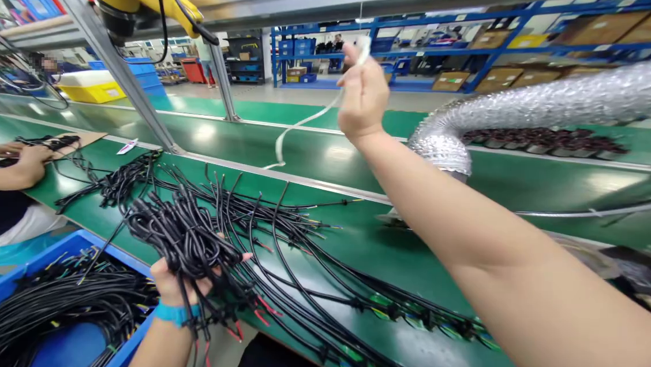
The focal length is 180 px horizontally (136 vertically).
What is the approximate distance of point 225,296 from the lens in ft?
0.781

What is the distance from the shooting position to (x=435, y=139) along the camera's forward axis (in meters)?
0.450

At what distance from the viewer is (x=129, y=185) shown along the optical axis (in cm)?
40.4

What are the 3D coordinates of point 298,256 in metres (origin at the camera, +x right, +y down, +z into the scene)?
(-0.060, 0.208, 0.408)

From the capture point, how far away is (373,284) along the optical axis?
0.370m

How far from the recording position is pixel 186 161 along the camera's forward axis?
1.812 feet

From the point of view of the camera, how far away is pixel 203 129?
952 millimetres

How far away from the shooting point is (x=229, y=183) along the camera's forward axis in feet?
1.638

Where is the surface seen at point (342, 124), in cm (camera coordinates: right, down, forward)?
(2.1, -10.2, 25.0)

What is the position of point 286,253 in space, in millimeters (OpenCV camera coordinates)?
(-85, 201, 404)

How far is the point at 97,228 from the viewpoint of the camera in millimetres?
317

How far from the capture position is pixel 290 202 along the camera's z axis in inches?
25.32

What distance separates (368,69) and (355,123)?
0.076 m
